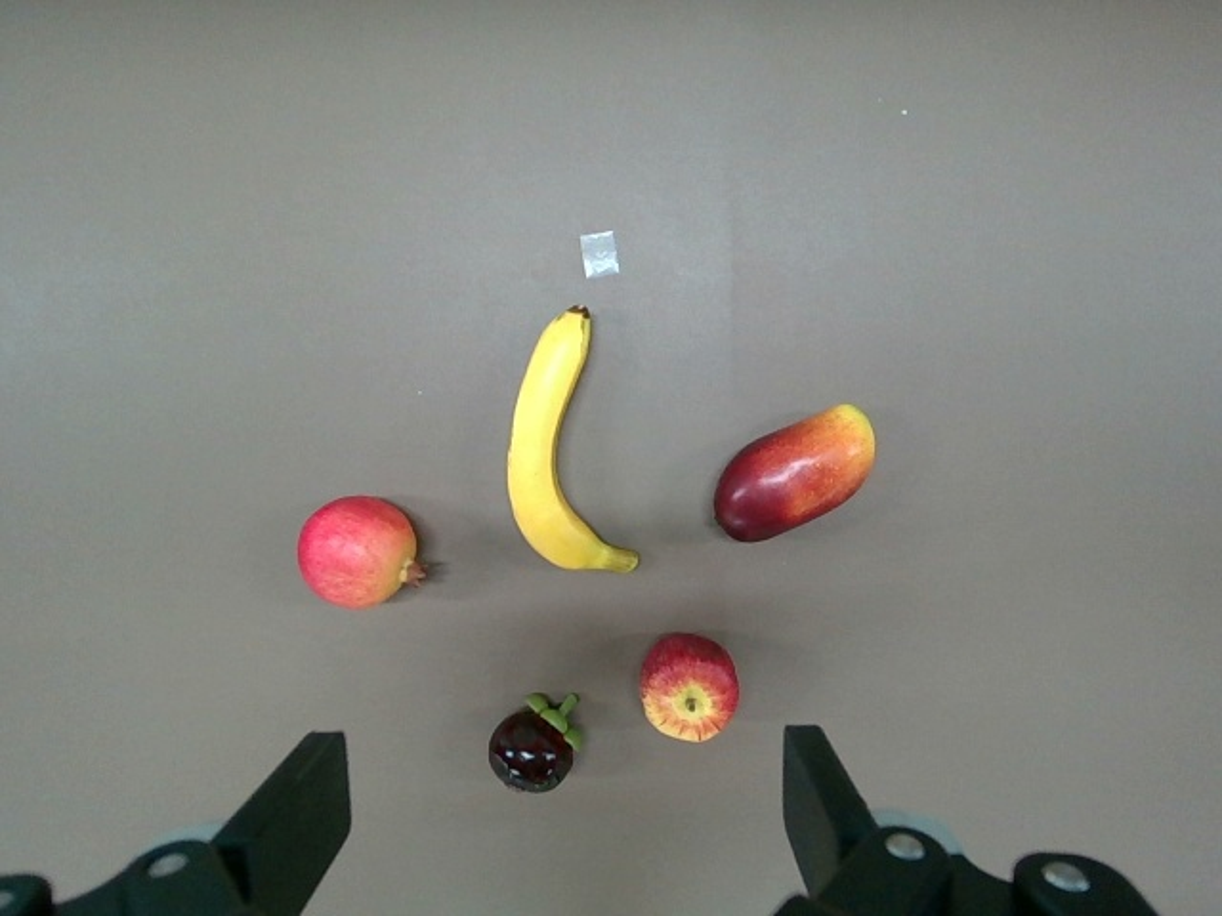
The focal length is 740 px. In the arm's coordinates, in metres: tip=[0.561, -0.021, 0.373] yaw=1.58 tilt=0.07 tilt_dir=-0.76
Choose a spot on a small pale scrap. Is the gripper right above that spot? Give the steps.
Small pale scrap: at (602, 254)
Spot straight below the gripper: (627, 480)
Offset right in the image: about -0.016 m
Offset up in the image: about 0.160 m
Image right, in the arm's axes = (cos(yaw), sin(yaw)) = (cos(1.58), sin(1.58)) = (-0.009, 1.000)
Image up, in the arm's axes = (-sin(yaw), cos(yaw)) = (-1.000, -0.009)
Move = offset right * image right + offset up * image up = -0.016 * (-0.009, 1.000) + 0.160 * (-1.000, -0.009) = (-0.160, -0.017) m
New position = tip + move = (0.561, -0.021) + (-0.160, -0.017) = (0.401, -0.038) m
Length of the move = sqrt((-0.160)^2 + (-0.017)^2) = 0.161 m
Lined up (within 0.02 m)? 0.161 >= 0.02, so no
